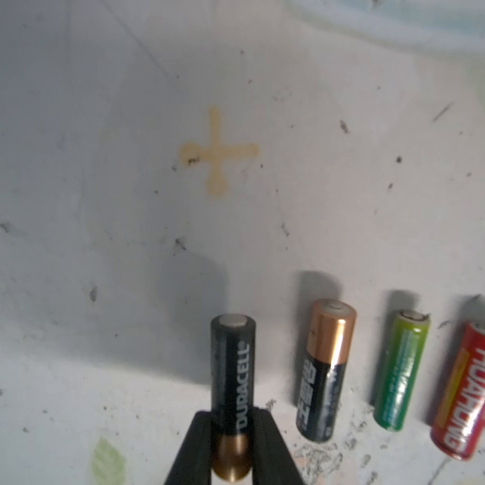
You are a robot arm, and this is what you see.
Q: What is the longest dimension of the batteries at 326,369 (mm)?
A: 49
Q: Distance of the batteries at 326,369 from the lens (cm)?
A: 9.0
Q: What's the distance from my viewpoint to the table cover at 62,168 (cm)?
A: 8.7
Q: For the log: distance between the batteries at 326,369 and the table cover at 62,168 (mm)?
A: 105
